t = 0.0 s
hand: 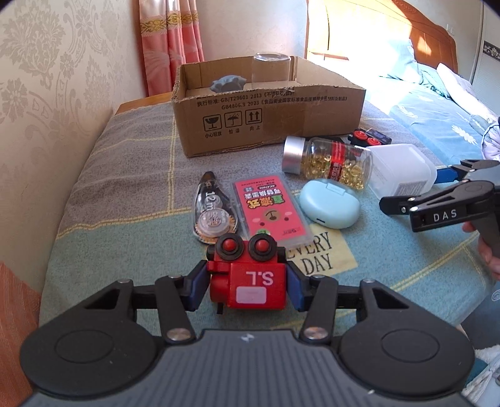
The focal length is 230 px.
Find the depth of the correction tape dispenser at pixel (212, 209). 20.3 centimetres.
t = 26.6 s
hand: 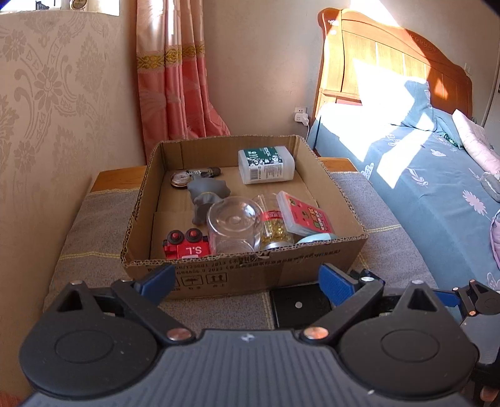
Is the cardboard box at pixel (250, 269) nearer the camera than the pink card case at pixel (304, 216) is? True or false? True.
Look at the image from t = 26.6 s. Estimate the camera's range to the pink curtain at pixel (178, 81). 69.5 centimetres.
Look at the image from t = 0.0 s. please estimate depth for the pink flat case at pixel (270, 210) 20.3 centimetres.
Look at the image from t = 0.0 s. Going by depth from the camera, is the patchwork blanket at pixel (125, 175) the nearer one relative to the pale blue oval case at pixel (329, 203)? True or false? False.
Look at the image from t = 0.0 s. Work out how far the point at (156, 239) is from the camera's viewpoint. 19.6 centimetres.
